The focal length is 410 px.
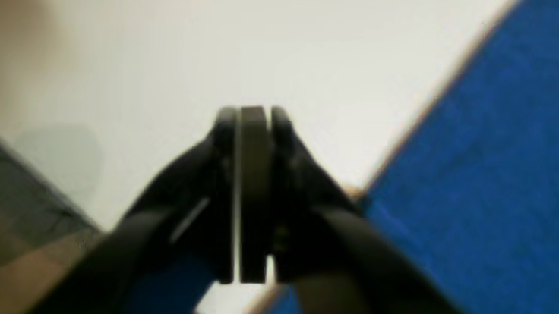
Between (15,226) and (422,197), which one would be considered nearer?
(422,197)

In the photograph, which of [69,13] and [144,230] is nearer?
[144,230]

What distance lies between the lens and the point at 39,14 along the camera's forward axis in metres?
0.219

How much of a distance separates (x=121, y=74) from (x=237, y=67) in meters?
0.066

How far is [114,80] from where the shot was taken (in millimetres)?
225

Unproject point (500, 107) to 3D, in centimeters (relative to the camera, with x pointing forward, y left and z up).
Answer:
(27.4, -14.0, 3.2)

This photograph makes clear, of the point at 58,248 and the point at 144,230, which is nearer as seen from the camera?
the point at 144,230

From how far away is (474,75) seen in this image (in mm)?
271

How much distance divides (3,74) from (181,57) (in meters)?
0.097

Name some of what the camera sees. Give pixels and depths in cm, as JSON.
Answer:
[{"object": "t-shirt", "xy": [552, 196], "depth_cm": 27.7}]

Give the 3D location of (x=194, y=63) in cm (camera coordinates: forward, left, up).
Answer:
(23.5, 4.9, 5.4)

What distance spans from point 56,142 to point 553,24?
0.320m

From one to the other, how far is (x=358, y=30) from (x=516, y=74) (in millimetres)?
109

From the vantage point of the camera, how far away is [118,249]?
0.069m

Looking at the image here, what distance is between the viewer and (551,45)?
0.284m

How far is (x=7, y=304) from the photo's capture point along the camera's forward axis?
33.10 inches

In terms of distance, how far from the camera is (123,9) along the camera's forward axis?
22.8 cm

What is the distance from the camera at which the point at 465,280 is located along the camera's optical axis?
26.3 cm
